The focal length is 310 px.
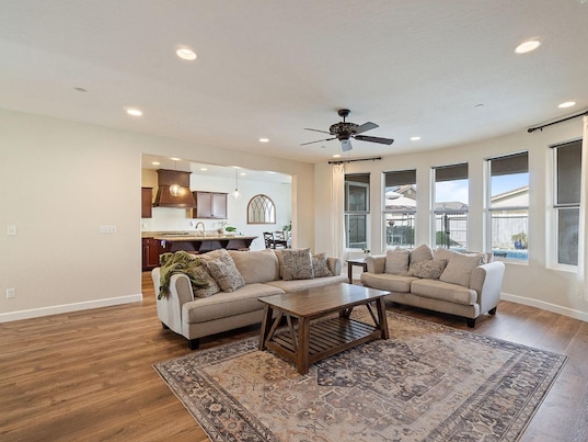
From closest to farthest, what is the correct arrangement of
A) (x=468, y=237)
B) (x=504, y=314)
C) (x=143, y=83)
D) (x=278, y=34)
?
(x=278, y=34), (x=143, y=83), (x=504, y=314), (x=468, y=237)

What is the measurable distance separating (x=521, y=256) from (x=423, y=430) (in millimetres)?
4448

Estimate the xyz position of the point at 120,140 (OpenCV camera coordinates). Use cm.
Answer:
(-276, -128, 505)

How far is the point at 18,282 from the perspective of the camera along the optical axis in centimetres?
430

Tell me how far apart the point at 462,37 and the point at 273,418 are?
318 centimetres

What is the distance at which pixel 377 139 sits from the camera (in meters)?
4.10

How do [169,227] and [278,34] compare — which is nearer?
[278,34]

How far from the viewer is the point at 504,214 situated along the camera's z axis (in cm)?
530

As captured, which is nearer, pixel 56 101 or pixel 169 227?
pixel 56 101

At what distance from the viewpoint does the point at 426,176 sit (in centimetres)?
632

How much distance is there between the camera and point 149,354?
3.13 meters

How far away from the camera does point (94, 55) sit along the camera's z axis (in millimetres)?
2793

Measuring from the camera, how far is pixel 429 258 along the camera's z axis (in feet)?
15.9

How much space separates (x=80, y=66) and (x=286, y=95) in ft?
6.61

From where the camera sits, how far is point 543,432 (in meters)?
1.89

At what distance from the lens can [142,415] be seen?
2155mm

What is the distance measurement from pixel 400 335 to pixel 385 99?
2.80 metres

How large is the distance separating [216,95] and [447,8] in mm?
2509

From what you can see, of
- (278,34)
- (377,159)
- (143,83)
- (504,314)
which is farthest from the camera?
(377,159)

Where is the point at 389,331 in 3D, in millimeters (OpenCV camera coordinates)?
(1158, 1338, 3646)

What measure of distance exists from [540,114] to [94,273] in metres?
6.89

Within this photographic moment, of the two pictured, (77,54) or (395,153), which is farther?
(395,153)

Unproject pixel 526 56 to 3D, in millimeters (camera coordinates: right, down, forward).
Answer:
(2067, -1458, 2652)
